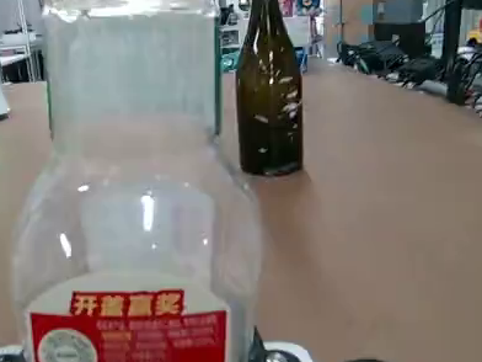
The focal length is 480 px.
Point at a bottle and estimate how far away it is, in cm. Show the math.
Position in the image: (268, 69)
Opposite edges: (240, 55), (294, 54)
Size in the image = sqrt((294 - 240)^2 + (55 - 54)^2) = 54 px
True size: about 6.8 cm
Distance from the camera = focal length * true size / size in the image = 480 * 6.8 / 54 = 60.4 cm
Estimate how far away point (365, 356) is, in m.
0.298
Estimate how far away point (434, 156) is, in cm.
63.1
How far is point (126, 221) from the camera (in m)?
0.095
